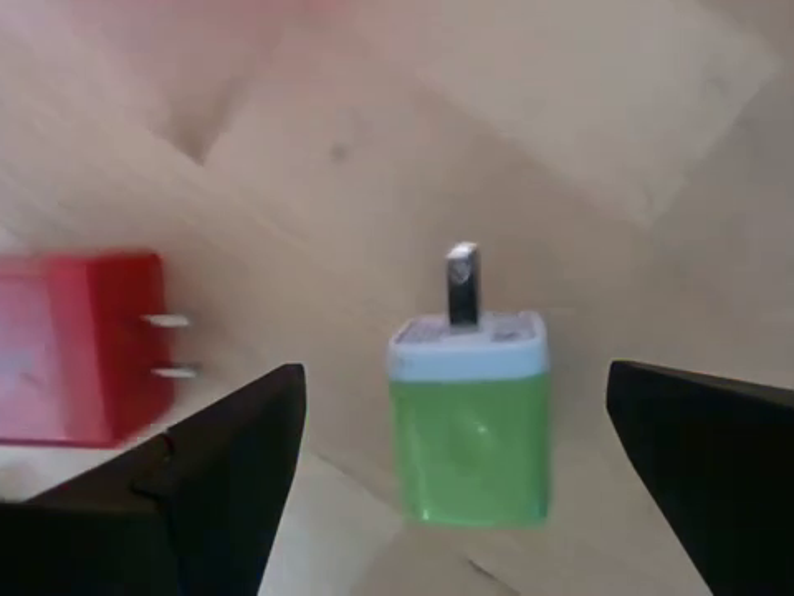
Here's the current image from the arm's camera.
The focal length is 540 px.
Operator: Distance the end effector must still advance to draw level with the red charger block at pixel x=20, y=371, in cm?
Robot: Around 0.9 centimeters forward.
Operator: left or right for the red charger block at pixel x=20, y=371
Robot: For the red charger block at pixel x=20, y=371, it's left.
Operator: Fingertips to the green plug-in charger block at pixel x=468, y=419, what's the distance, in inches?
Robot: Close to 0.3 inches.
